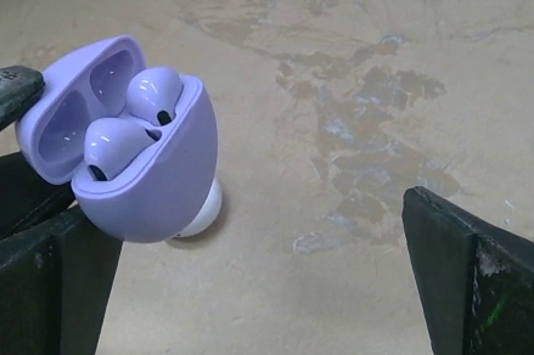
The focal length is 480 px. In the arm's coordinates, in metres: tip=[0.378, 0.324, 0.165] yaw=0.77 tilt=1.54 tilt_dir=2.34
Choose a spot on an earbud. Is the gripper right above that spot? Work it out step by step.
Earbud: pixel (155, 89)
Where the gripper would land: (288, 332)
Offset right in the image ≈ -0.023 m
Offset up in the image ≈ 0.007 m
Image right, in the arm's axes = (cos(yaw), sin(yaw)) = (cos(0.77), sin(0.77)) = (0.718, 0.696)
Image up, in the arm's axes = (-sin(yaw), cos(yaw)) = (-0.696, 0.718)
Move = offset right × image right + offset up × image up = -0.023 × (0.718, 0.696) + 0.007 × (-0.696, 0.718) = (-0.021, -0.011) m
New position = tip + move = (0.378, 0.324) + (-0.021, -0.011) = (0.357, 0.313) m
Distance to move = √((-0.021)² + (-0.011)²) = 0.024 m
Lined up (within 0.02 m)? 0.024 ≥ 0.02, so no
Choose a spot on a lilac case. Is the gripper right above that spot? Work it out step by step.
Lilac case: pixel (152, 201)
Where the gripper would land: (288, 332)
Offset right in the image ≈ -0.024 m
Offset up in the image ≈ -0.019 m (measured in the arm's xy plane; from this camera angle, the point appears above the landing spot)
Image right, in the arm's axes = (cos(yaw), sin(yaw)) = (cos(0.77), sin(0.77)) = (0.718, 0.696)
Image up, in the arm's axes = (-sin(yaw), cos(yaw)) = (-0.696, 0.718)
Move = offset right × image right + offset up × image up = -0.024 × (0.718, 0.696) + (-0.019) × (-0.696, 0.718) = (-0.004, -0.030) m
New position = tip + move = (0.378, 0.324) + (-0.004, -0.030) = (0.374, 0.294) m
Distance to move = √((-0.004)² + (-0.030)²) = 0.030 m
Lined up (within 0.02 m)? 0.030 ≥ 0.02, so no
